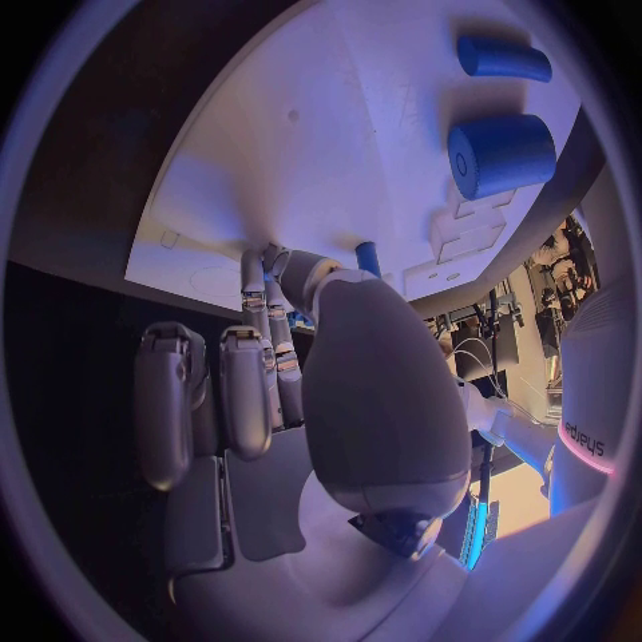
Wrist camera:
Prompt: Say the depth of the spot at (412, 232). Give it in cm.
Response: Looks like 14.1 cm.

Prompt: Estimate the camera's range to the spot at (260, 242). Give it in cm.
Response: 12.8 cm from the camera.

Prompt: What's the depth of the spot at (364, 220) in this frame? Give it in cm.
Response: Around 12.4 cm.

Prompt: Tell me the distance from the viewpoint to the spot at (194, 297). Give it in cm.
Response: The camera is 18.4 cm from the spot at (194, 297).

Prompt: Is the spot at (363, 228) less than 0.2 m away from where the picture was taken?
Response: Yes.

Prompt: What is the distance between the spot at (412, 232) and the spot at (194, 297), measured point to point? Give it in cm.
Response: roughly 23.8 cm

